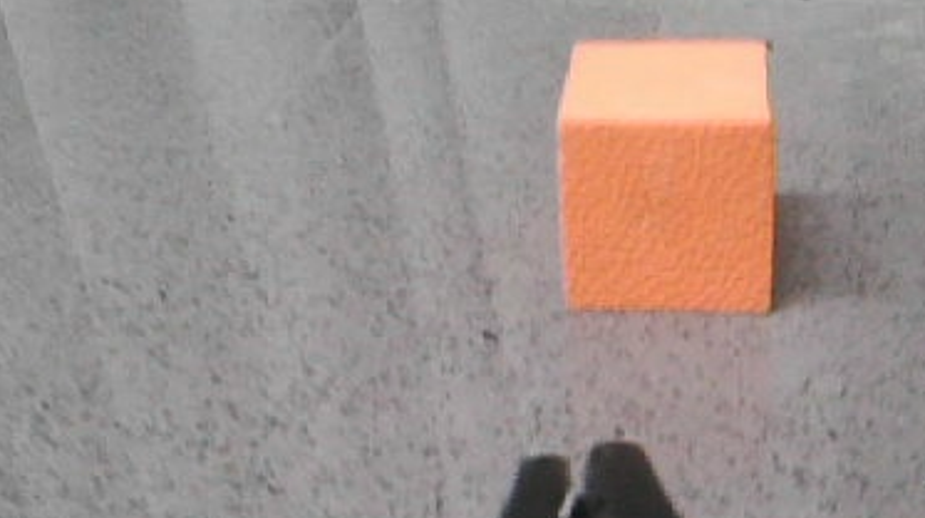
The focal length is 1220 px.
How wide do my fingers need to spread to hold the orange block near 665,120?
Approximately 5.8 centimeters
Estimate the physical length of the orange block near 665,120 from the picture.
Approximately 8.4 centimeters
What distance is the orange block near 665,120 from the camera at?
Approximately 32.5 centimeters
